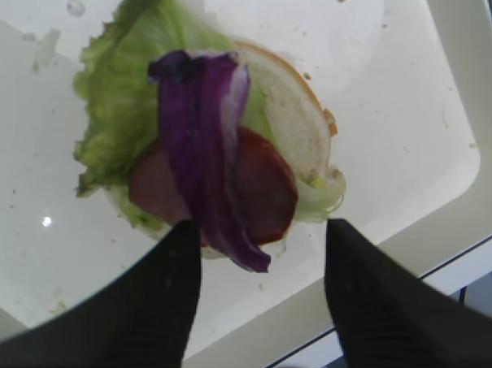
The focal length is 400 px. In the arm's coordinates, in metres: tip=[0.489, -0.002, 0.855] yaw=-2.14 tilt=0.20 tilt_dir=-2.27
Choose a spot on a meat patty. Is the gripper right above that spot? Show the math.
Meat patty: pixel (264, 179)
Spot straight below the gripper: (252, 216)
Error right in the picture ≈ 0.004 m
Error up in the picture ≈ 0.014 m
Picture right, in the arm's axes = (cos(yaw), sin(yaw)) = (cos(-2.14), sin(-2.14)) = (-0.539, -0.842)
Picture up, in the arm's axes = (-sin(yaw), cos(yaw)) = (0.842, -0.539)
Move = error right × picture right + error up × picture up = 0.004 × (-0.539, -0.842) + 0.014 × (0.842, -0.539) = (0.010, -0.011) m
Target = tip + move = (0.489, -0.002) + (0.010, -0.011) = (0.499, -0.013) m
Distance to move = √(0.010² + (-0.011)²) = 0.015 m
Lined up (within 0.02 m)? 0.015 < 0.02, so yes
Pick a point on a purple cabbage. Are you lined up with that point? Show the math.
Purple cabbage: pixel (203, 85)
Spot straight below the gripper: (252, 216)
Error right in the picture ≈ -0.014 m
Error up in the picture ≈ 0.048 m
Picture right, in the arm's axes = (cos(yaw), sin(yaw)) = (cos(-2.14), sin(-2.14)) = (-0.539, -0.842)
Picture up, in the arm's axes = (-sin(yaw), cos(yaw)) = (0.842, -0.539)
Move = error right × picture right + error up × picture up = -0.014 × (-0.539, -0.842) + 0.048 × (0.842, -0.539) = (0.048, -0.014) m
Target = tip + move = (0.489, -0.002) + (0.048, -0.014) = (0.537, -0.016) m
Distance to move = √(0.048² + (-0.014)²) = 0.050 m
Lined up (within 0.02 m)? 0.050 ≥ 0.02, so no
